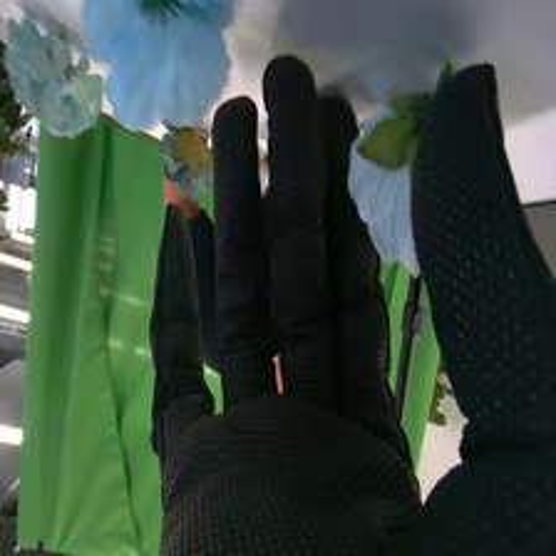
(1) Which lies at a shorter distance from the camera: point <70, 103> or point <31, 400>?
1) point <70, 103>
2) point <31, 400>
Solution: 1)
(2) distance from point <142, 333> to point <120, 343>?
1) 5.8 inches
2) 3.7 inches
Solution: 2)
(3) depth from camera for point <63, 259>
1) 43.7 inches
2) 24.9 inches
Solution: 1)
(4) Taking depth into account, what's the distance between point <120, 202> and point <63, 259>?
1) 9.9 inches
2) 90.5 inches
3) 20.7 inches
4) 43.3 inches
Solution: 1)
(5) Say the depth of point <120, 202>.
1) 45.0 inches
2) 90.6 inches
3) 22.3 inches
Solution: 1)
(6) Range to point <142, 333>?
1) 47.2 inches
2) 81.3 inches
Solution: 1)
(7) Depth reading at point <28, 507>?
1) 12.6 inches
2) 23.8 inches
3) 44.7 inches
Solution: 3)
